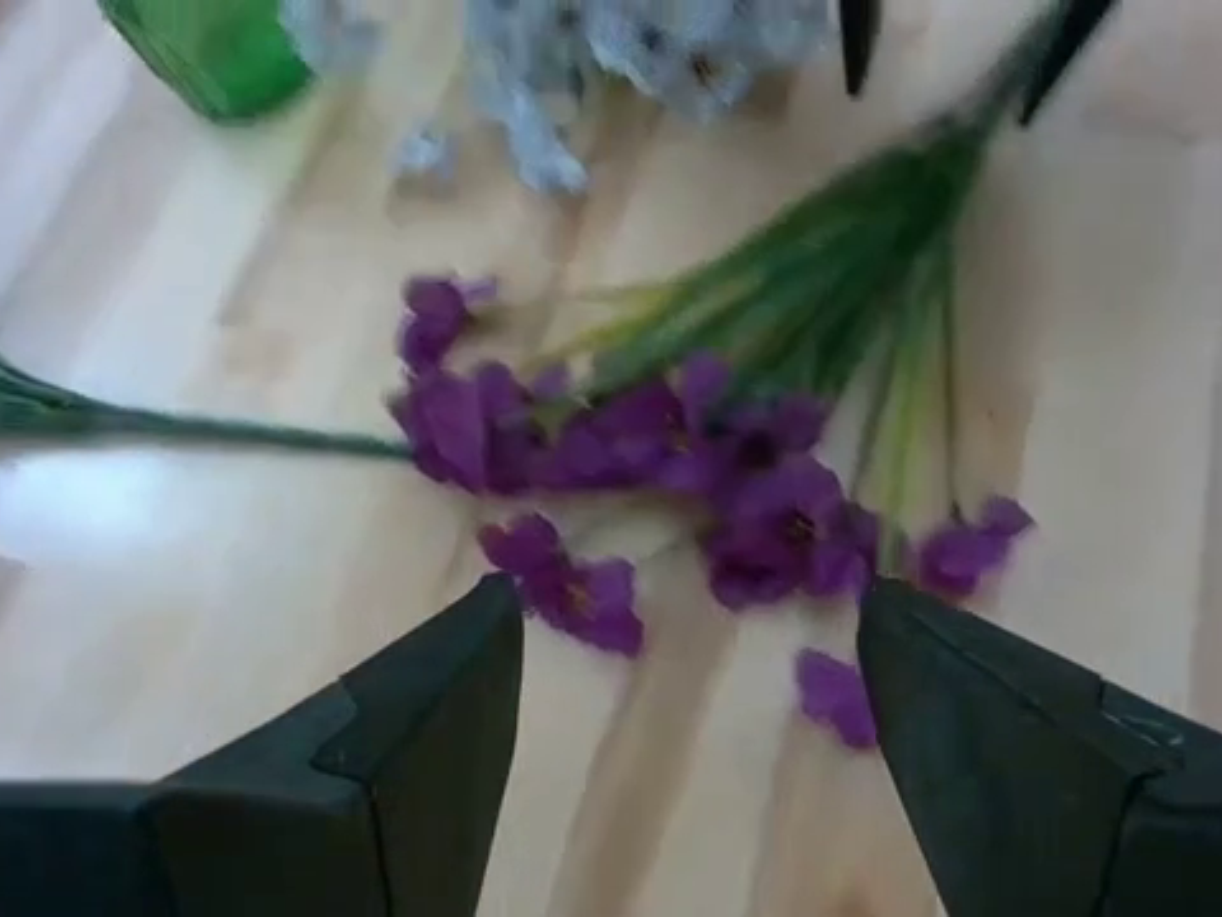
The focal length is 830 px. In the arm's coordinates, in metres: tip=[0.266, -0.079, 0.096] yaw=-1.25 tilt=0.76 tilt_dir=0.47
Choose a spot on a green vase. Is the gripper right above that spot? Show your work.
Green vase: at (212, 42)
Where the gripper would land: (720, 709)
Gap right in the image ≈ -0.170 m
Gap up in the image ≈ 0.231 m
Image right, in the arm's axes = (cos(yaw), sin(yaw)) = (cos(-1.25), sin(-1.25)) = (0.315, -0.949)
Image up, in the arm's axes = (-sin(yaw), cos(yaw)) = (0.949, 0.315)
Move = gap right × image right + gap up × image up = -0.170 × (0.315, -0.949) + 0.231 × (0.949, 0.315) = (0.166, 0.234) m
Target = tip + move = (0.266, -0.079) + (0.166, 0.234) = (0.432, 0.155) m
Distance to move = √(0.166² + 0.234²) = 0.287 m
Lined up (within 0.02 m)? 0.287 ≥ 0.02, so no
